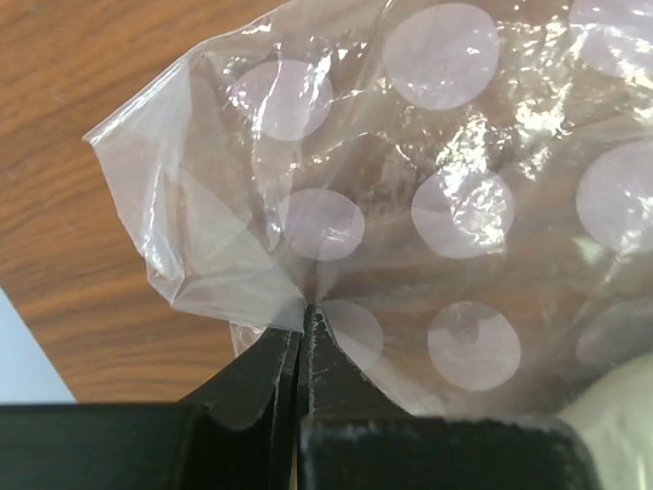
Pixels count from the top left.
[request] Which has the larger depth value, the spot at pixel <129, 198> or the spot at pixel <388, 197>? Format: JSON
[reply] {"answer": "spot at pixel <129, 198>"}
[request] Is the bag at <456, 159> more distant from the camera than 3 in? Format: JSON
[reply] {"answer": true}
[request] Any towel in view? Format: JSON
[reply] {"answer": false}
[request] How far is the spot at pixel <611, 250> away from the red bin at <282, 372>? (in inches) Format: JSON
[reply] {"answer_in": null}
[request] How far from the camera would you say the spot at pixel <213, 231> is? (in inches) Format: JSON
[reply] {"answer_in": 6.0}
